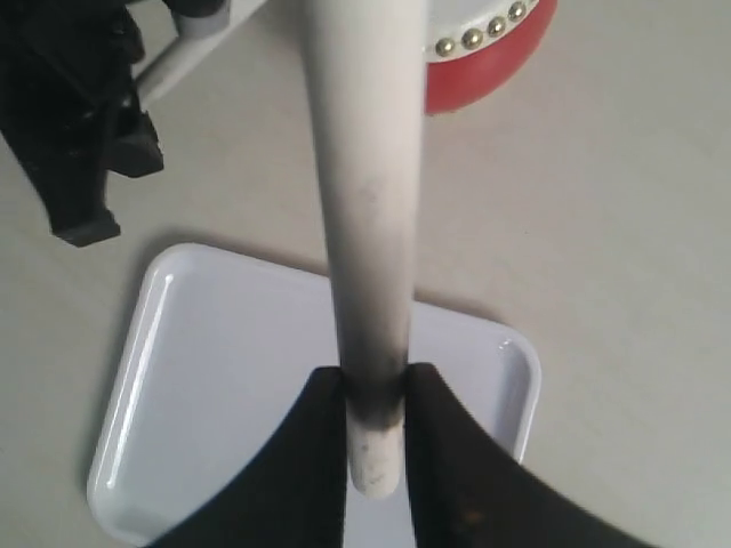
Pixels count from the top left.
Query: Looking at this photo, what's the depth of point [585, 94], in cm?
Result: Point [585, 94] sits about 35.2 cm away.
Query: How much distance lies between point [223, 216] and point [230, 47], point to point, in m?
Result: Somewhere around 0.113 m.
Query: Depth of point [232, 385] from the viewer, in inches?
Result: About 14.5 in from the camera.
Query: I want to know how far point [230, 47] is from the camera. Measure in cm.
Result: Estimated at 37.8 cm.
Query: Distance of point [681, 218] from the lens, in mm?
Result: Somewhere near 344 mm.
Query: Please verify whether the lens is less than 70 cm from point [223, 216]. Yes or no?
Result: yes
